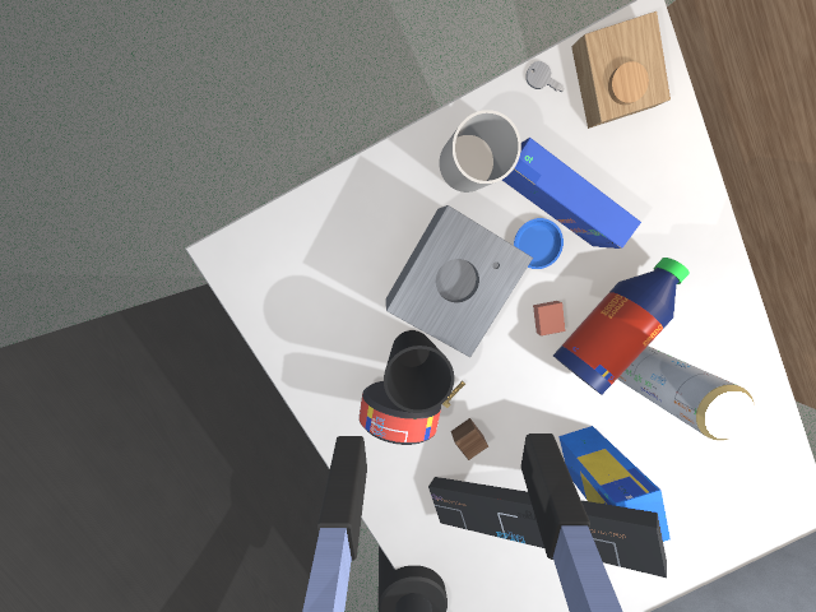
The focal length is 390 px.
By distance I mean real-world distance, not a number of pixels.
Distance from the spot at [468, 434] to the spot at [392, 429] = 112 millimeters
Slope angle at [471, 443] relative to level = 1 degree
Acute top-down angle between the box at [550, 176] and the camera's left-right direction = 33 degrees
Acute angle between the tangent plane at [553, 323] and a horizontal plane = 0 degrees
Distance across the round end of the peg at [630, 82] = 37 millimeters
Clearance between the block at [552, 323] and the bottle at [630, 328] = 7 millimeters
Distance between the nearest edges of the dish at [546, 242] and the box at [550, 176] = 6 millimeters
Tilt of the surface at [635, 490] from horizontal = 89 degrees
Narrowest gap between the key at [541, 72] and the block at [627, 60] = 18 millimeters
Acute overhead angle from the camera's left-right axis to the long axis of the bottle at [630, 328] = 51 degrees
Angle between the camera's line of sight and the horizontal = 78 degrees
